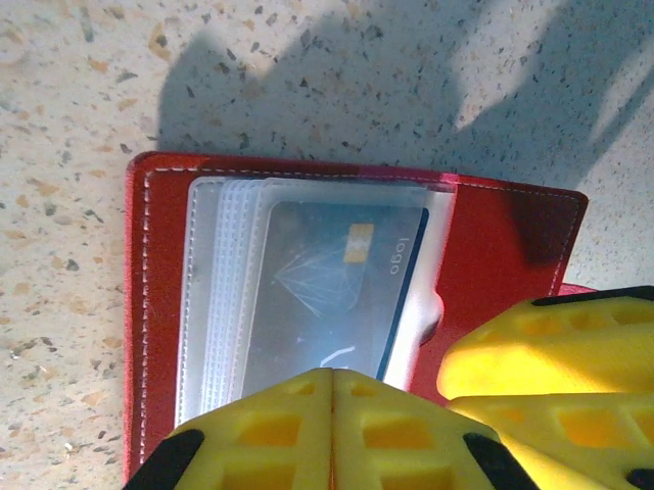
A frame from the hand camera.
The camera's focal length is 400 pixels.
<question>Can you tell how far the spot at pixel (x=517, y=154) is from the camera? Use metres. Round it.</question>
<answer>Its depth is about 0.16 metres.</answer>
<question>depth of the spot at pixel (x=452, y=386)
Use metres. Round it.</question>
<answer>I'd say 0.12 metres.</answer>
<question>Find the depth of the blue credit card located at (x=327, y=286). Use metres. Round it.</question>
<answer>Approximately 0.11 metres.</answer>
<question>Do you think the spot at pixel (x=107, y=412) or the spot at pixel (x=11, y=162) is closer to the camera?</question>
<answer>I'd say the spot at pixel (x=11, y=162).</answer>
